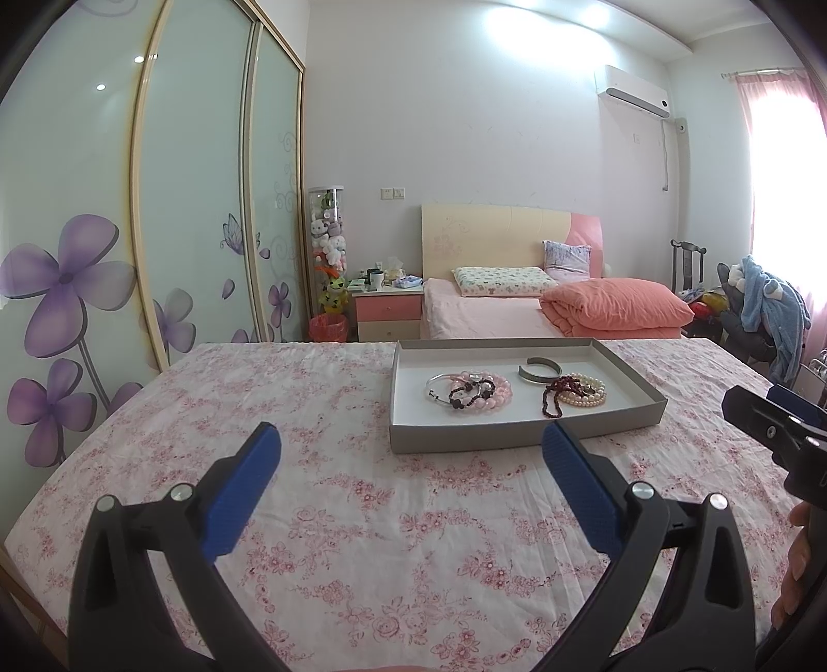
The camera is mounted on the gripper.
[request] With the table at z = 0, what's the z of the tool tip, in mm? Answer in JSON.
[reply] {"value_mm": 132}
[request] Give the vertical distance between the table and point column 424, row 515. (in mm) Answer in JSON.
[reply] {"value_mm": 0}
